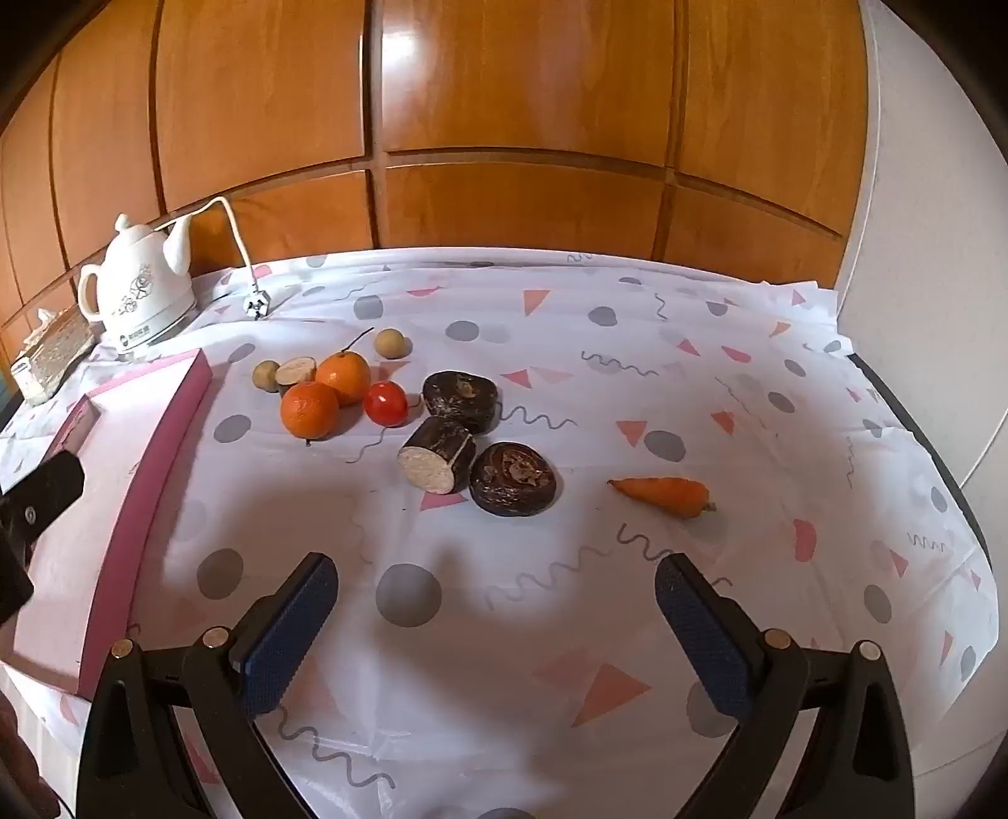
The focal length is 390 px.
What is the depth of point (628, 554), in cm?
18.1
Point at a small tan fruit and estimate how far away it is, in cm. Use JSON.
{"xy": [264, 377], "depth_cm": 25.7}
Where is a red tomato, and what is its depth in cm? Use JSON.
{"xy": [386, 405], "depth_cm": 23.6}
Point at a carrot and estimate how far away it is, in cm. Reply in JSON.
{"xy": [680, 496], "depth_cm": 19.3}
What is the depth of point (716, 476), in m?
0.22
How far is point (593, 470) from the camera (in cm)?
22.3
